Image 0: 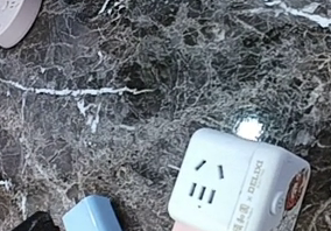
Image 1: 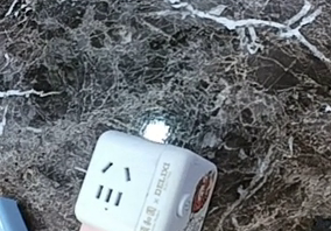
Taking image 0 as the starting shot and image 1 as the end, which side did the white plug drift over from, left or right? Right
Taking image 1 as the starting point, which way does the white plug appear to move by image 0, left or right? Right
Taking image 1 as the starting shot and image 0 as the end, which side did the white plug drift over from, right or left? Left
